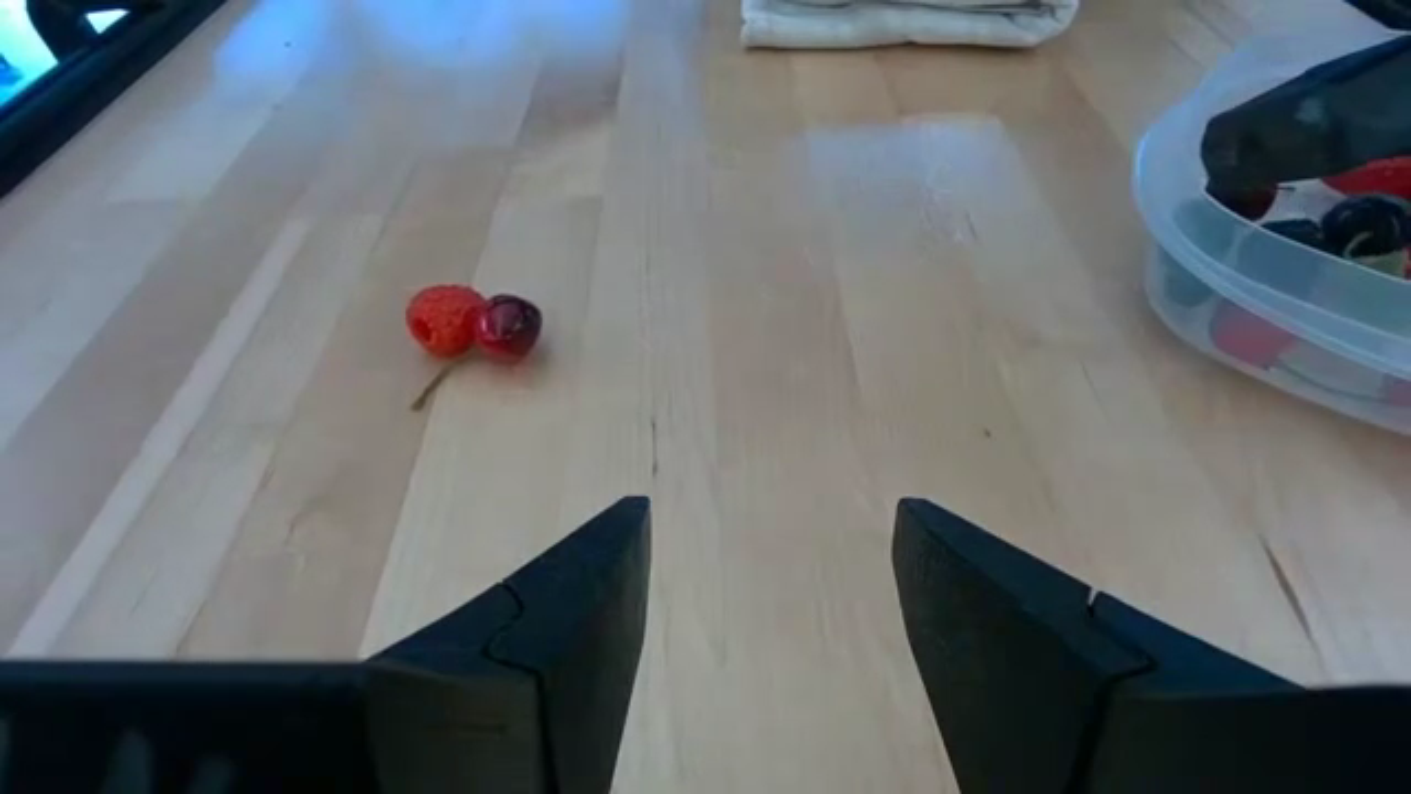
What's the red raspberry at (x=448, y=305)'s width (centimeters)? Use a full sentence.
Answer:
The width of the red raspberry at (x=448, y=305) is 2.3 cm.
